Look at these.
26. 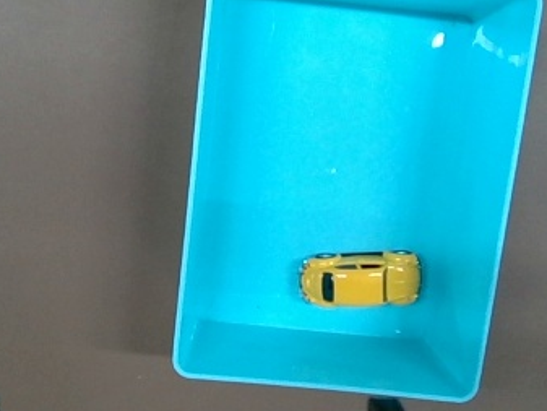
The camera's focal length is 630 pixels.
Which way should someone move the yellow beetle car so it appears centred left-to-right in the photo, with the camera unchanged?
left
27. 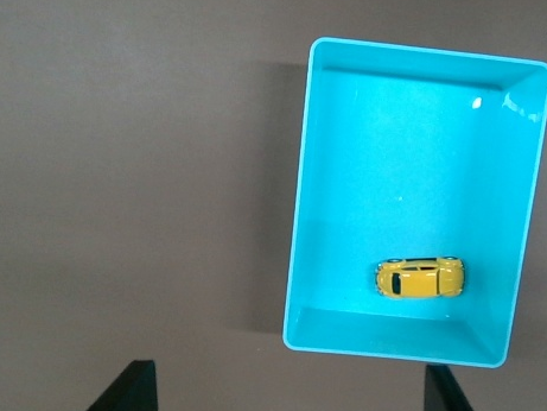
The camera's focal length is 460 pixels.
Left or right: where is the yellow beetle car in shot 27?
right
